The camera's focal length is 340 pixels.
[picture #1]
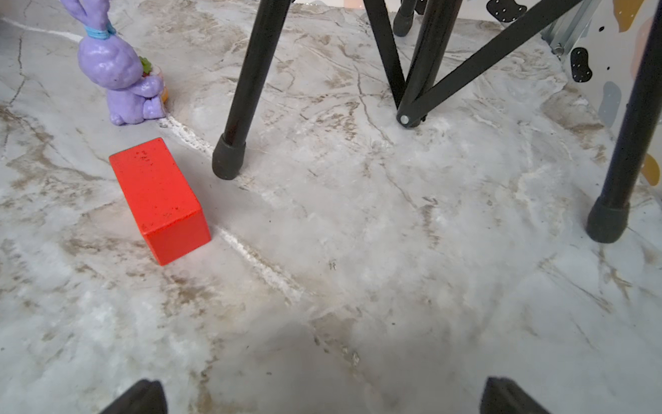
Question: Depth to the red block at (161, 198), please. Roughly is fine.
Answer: Approximately 0.16m

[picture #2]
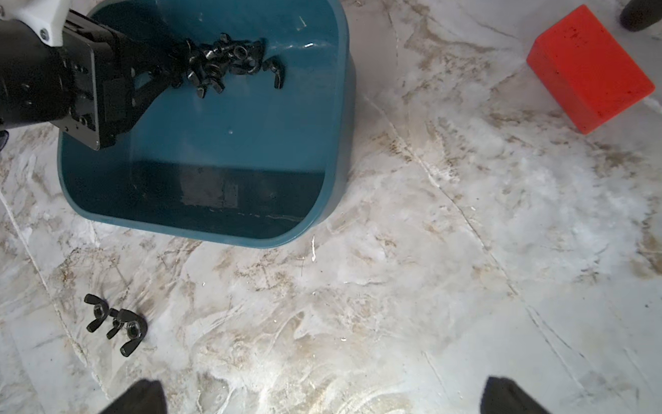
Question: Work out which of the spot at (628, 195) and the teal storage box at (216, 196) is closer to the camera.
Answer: The spot at (628, 195)

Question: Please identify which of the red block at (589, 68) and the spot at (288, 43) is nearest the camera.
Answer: The red block at (589, 68)

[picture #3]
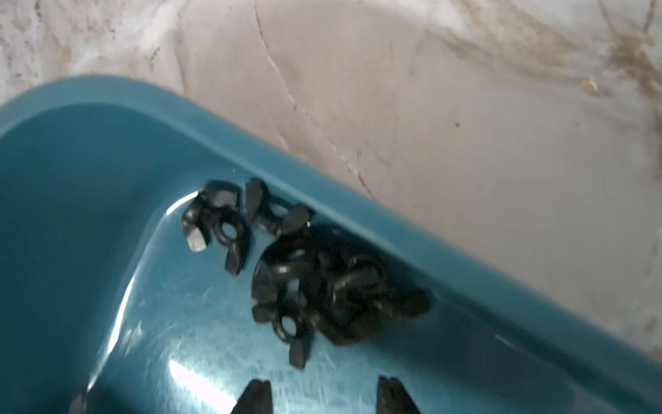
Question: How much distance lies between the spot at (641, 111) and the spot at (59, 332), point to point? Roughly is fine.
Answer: Approximately 0.21m

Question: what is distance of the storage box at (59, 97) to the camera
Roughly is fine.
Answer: Approximately 0.08m

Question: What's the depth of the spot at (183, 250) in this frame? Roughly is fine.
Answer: Approximately 0.13m

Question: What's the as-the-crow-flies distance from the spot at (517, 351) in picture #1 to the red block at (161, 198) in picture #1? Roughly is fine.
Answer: Approximately 0.19m

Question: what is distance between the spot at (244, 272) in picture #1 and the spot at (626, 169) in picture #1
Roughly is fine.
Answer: Approximately 0.21m

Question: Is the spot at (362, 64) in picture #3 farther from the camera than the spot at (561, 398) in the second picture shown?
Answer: No

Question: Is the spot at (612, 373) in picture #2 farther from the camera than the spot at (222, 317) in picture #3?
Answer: Yes

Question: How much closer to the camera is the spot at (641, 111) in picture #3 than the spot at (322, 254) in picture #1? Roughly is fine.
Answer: 0.08m

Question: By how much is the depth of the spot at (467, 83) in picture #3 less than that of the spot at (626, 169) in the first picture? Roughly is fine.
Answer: 0.06m

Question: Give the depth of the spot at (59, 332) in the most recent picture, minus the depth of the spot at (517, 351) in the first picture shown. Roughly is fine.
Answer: -0.05m

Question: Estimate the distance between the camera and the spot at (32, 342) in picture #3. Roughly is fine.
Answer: Approximately 0.11m

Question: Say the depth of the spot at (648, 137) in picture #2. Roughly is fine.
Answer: Approximately 0.20m

